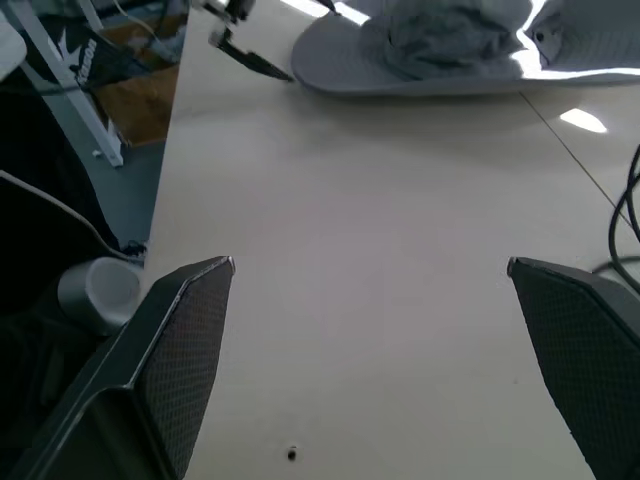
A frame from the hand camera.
From where the camera is, is point (196, 421) the more distant one compared to point (66, 285)?
no
please estimate depth for point (370, 73)
around 0.427 m
Which is the more distant of point (154, 366) and point (430, 50)?
point (430, 50)
Depth to point (236, 54), please.
around 0.393 m
From where this photo was taken, how far away is point (562, 338)?
around 0.080 m
distance from point (562, 338) to point (236, 54)?
around 0.396 m
